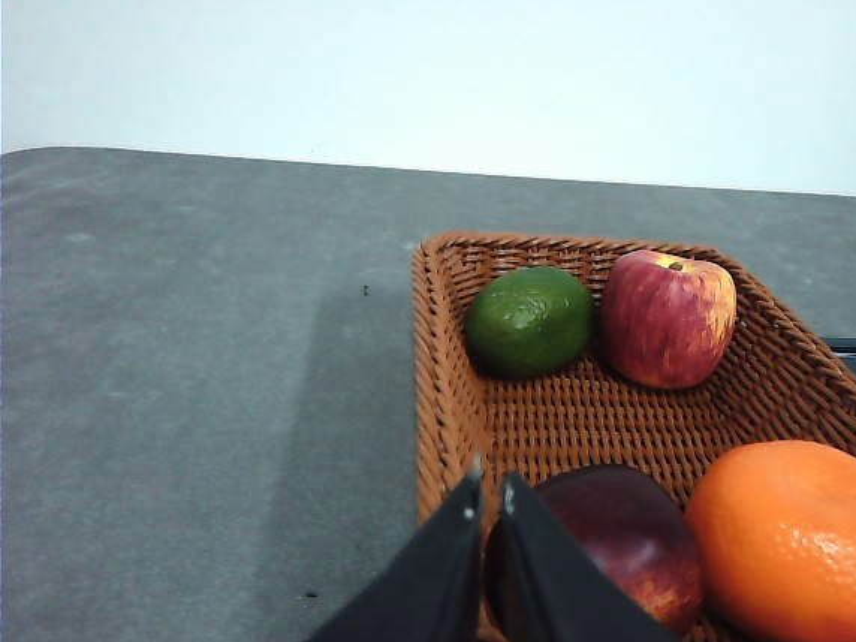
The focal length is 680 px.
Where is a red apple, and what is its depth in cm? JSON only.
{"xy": [666, 313], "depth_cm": 34.0}
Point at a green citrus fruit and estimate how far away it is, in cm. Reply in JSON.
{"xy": [530, 323], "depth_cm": 34.3}
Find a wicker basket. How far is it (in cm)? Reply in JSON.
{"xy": [780, 385], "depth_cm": 33.7}
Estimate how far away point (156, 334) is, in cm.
39.9
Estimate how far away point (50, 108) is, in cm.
64.8
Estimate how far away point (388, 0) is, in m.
0.629
